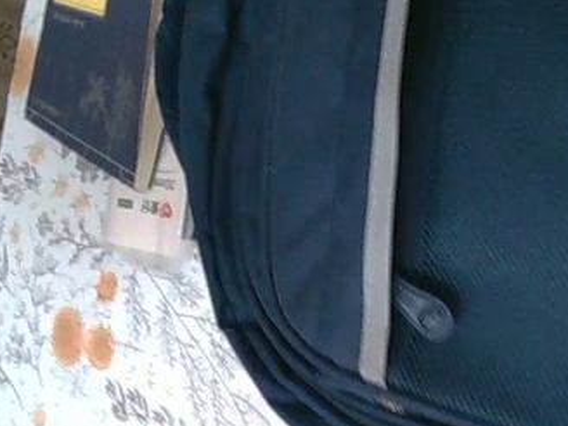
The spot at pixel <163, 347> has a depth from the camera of 401mm.
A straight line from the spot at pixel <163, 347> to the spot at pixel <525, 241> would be 260mm long.
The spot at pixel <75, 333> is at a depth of 467mm.
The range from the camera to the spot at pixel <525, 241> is 195mm.
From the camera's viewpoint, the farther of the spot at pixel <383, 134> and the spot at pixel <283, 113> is the spot at pixel <283, 113>.
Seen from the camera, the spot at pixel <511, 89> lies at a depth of 195mm.
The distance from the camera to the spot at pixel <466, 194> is 202mm.
